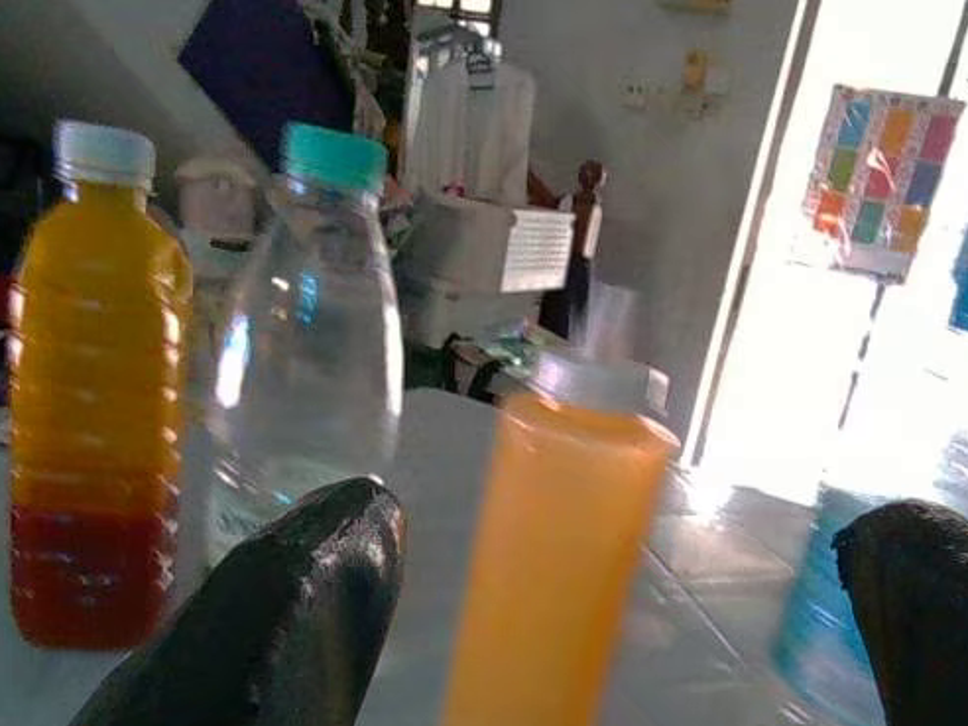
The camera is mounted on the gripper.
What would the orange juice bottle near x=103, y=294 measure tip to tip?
0.198 m.

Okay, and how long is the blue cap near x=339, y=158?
0.034 m.

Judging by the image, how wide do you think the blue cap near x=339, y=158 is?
0.017 m.

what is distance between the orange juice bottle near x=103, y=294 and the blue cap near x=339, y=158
0.100 m.

